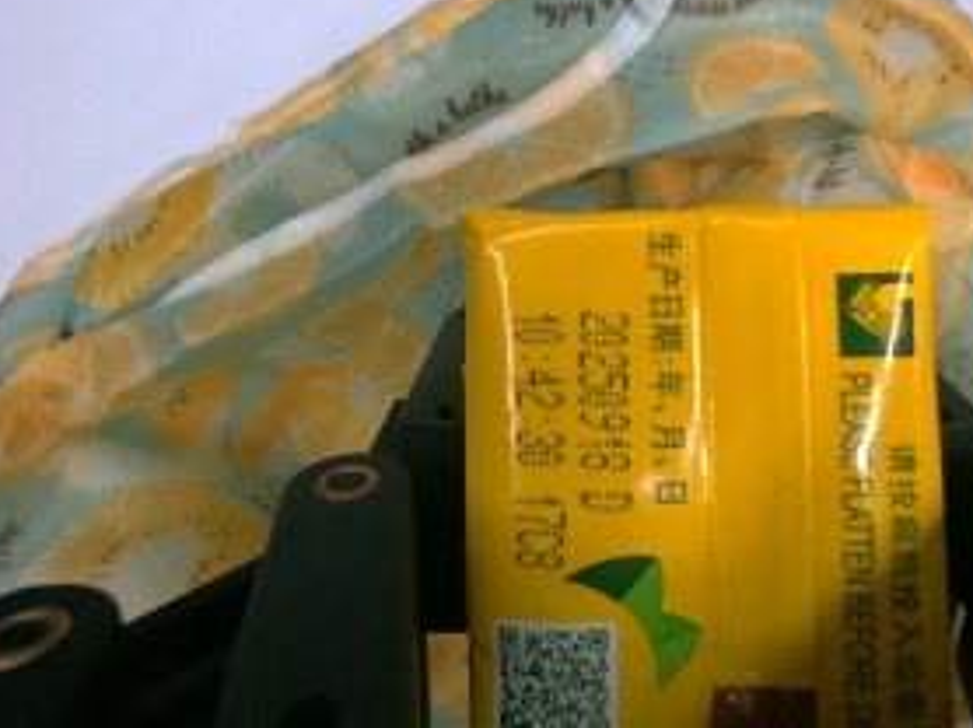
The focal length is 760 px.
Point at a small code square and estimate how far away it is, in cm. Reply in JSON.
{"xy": [551, 659], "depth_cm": 6.9}
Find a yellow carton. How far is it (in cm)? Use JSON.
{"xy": [708, 561], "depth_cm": 7.0}
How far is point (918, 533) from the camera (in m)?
0.069
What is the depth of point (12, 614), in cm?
5.8
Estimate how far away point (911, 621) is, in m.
0.068
